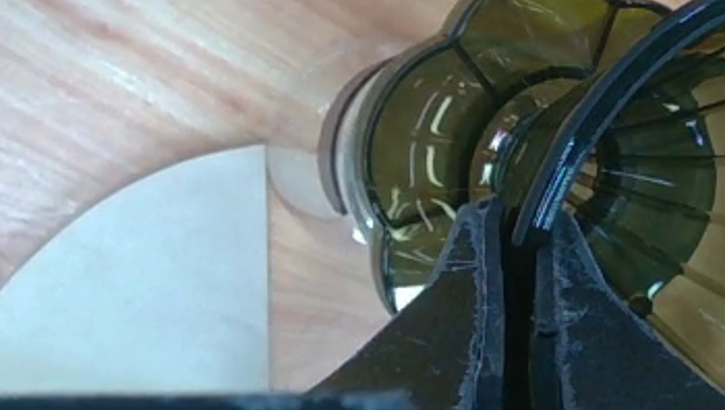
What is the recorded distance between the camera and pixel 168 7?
357 millimetres

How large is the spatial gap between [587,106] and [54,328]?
27.1 cm

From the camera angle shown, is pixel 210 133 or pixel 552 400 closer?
pixel 552 400

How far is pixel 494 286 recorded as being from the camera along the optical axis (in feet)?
0.344

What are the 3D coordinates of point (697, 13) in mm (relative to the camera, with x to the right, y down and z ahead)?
(51, -29, 129)

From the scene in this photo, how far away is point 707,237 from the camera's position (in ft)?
0.628

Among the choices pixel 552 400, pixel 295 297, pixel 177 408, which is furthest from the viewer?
pixel 295 297

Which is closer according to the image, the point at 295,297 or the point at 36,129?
the point at 36,129

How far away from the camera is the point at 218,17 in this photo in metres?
0.361

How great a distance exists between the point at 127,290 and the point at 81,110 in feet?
0.227

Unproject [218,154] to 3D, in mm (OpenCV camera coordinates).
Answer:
(-53, -20, 355)

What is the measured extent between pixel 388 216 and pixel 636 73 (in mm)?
70

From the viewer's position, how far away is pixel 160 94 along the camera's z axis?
1.182 ft

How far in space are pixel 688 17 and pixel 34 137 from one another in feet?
0.920

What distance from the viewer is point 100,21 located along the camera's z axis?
1.160 feet

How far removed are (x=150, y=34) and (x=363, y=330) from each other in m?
0.146

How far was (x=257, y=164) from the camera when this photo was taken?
14.21 inches

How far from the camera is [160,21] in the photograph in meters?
0.358

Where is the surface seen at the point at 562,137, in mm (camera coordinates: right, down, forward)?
(28, -9, 124)

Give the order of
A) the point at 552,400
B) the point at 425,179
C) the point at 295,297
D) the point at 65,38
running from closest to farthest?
the point at 552,400, the point at 425,179, the point at 65,38, the point at 295,297

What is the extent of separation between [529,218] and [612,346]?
0.038 m

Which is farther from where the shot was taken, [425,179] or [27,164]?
[27,164]

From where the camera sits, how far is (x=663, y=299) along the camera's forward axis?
7.67 inches
